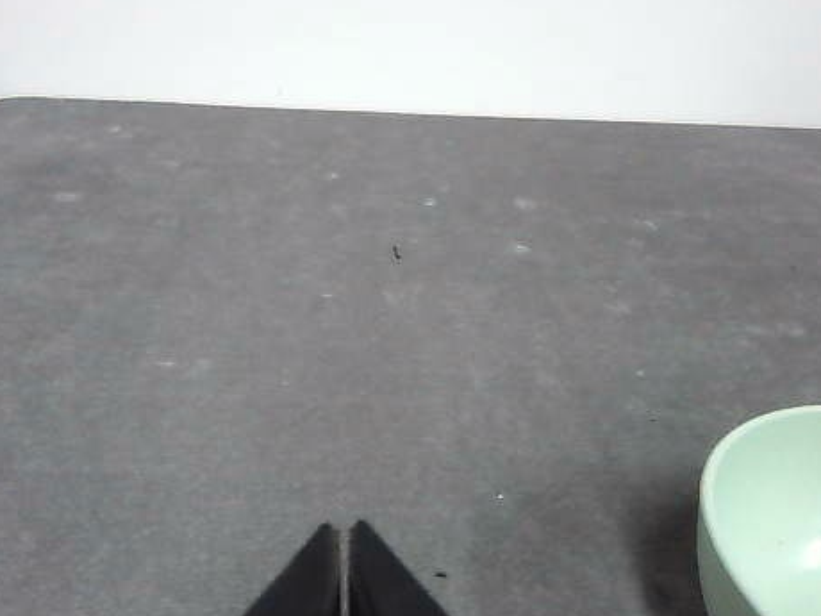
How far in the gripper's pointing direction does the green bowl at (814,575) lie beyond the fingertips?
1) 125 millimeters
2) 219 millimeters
1) 125 millimeters
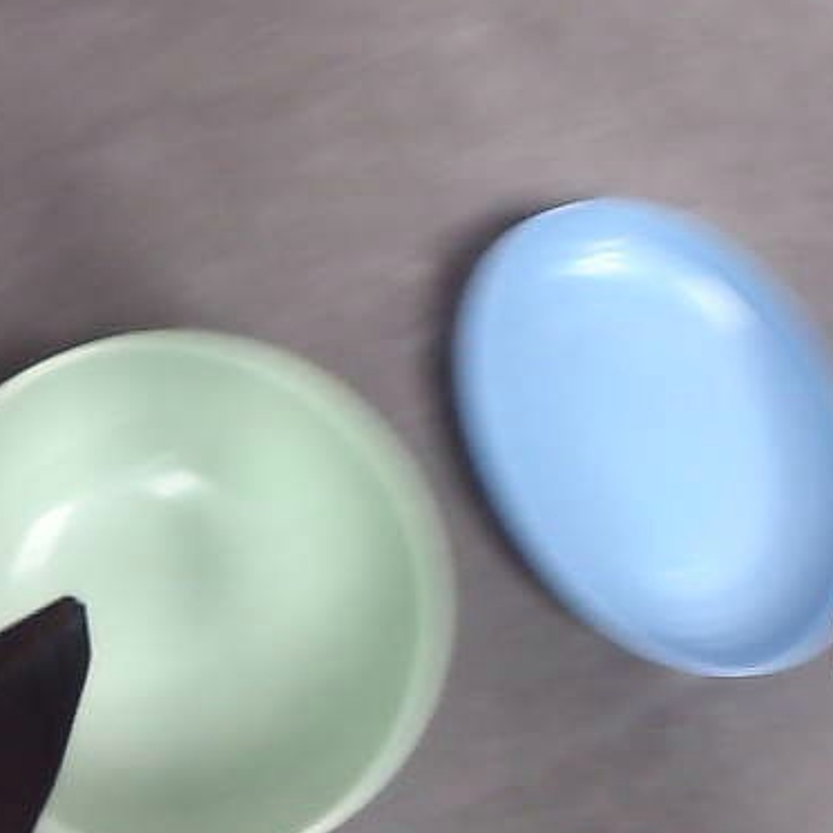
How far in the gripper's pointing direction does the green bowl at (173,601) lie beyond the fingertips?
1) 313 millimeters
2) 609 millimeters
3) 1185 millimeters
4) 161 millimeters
4) 161 millimeters
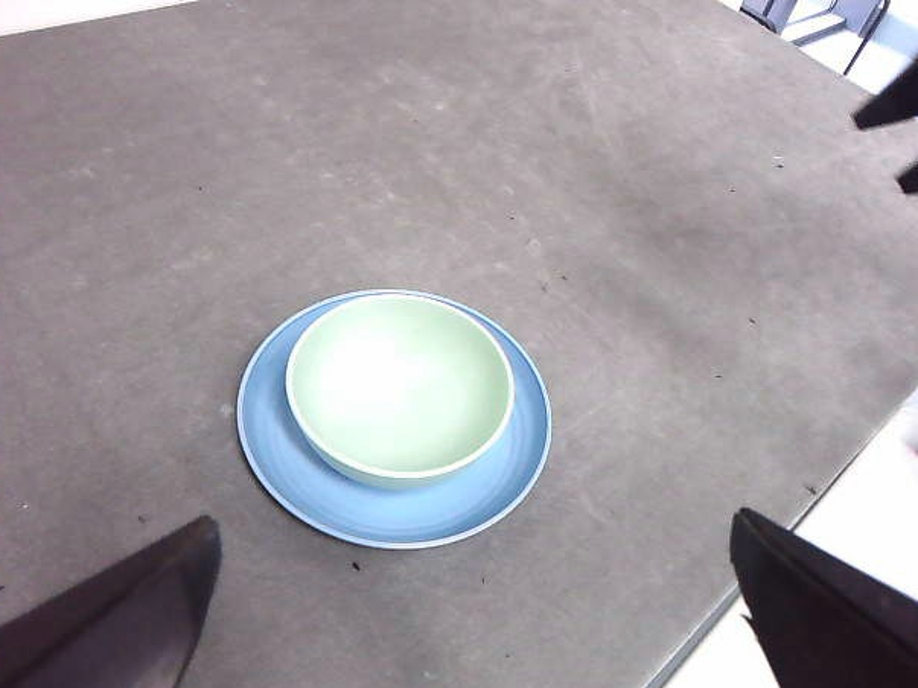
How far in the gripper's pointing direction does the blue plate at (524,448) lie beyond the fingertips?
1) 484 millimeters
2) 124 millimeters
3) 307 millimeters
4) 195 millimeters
3) 307 millimeters
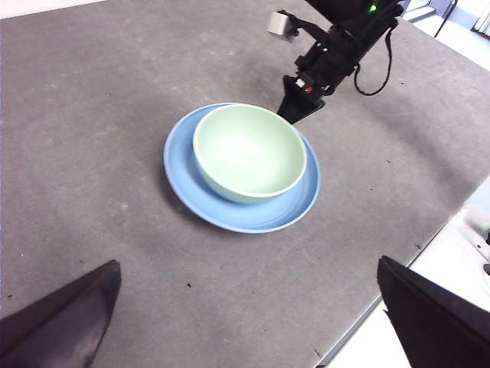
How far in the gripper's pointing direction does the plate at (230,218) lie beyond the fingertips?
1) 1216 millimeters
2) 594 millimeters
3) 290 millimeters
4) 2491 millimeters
3) 290 millimeters
